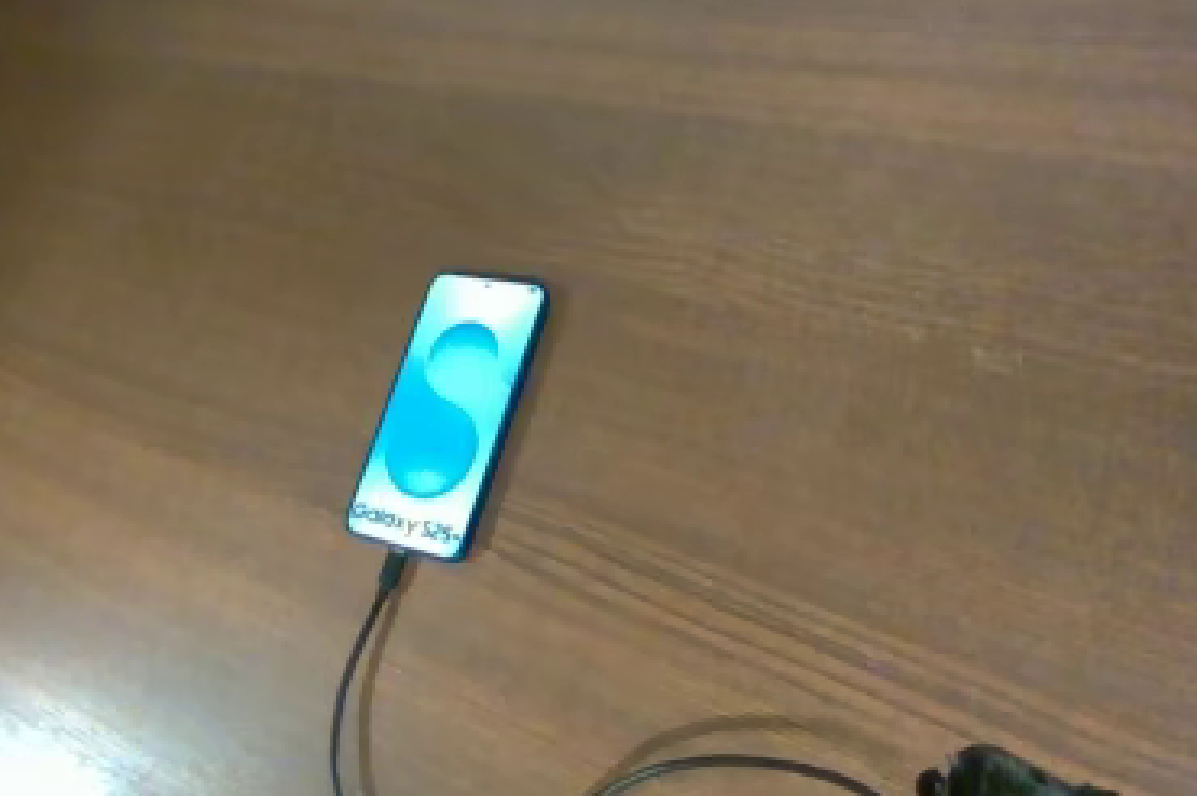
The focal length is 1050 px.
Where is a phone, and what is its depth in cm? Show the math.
Position in the image: (422, 493)
Edges: (402, 549), (492, 279)
Apparent span = √((492 - 402)² + (549 - 279)²) = 285 px
Physical span ≈ 15.8 cm
Depth = focal length · physical span / apparent span = 1050 · 15.8 / 285 = 58.2 cm
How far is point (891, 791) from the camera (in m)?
0.429
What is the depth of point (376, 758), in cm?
52.6
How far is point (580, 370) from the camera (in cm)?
55.6
